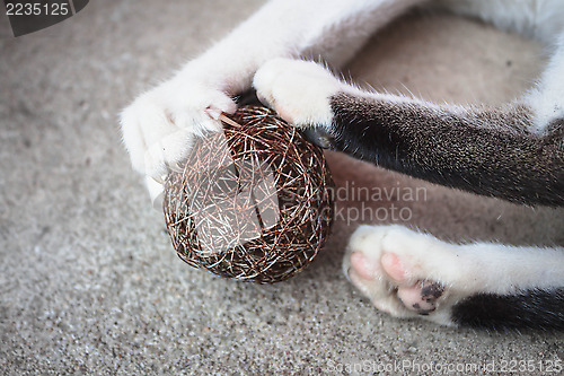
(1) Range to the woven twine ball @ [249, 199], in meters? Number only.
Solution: 0.264
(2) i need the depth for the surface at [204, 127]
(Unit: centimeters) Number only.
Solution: 27.4
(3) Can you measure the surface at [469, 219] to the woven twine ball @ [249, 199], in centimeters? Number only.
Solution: 11.8
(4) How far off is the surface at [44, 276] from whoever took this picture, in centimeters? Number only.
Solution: 32.1
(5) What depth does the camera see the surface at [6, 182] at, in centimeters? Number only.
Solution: 35.1
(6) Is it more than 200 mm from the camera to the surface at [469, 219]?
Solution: yes
